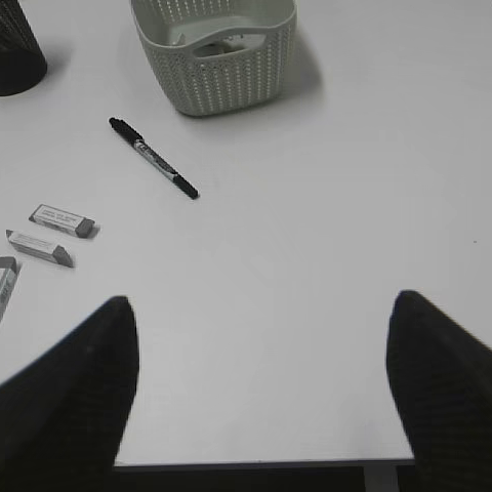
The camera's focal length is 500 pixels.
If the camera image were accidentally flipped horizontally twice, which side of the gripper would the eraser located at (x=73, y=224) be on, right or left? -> left
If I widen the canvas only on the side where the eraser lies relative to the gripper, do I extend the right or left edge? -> left
